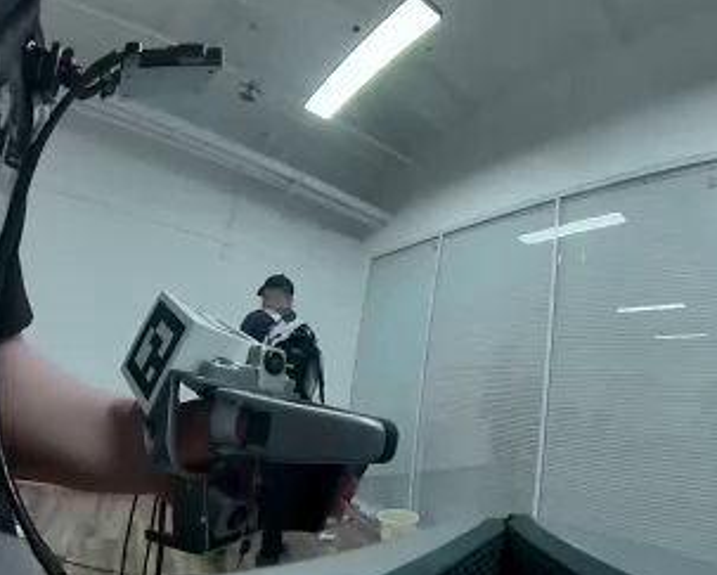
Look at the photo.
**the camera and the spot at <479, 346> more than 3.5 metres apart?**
no

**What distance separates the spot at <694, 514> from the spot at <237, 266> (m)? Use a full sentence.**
The Euclidean distance from the spot at <694, 514> to the spot at <237, 266> measures 3.61 metres.

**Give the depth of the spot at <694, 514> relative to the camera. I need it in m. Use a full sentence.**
In this image, the depth of the spot at <694, 514> is roughly 0.80 metres.

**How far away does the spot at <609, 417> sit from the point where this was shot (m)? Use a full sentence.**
The camera sees the spot at <609, 417> at a depth of 1.28 metres.

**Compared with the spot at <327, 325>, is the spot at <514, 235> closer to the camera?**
yes

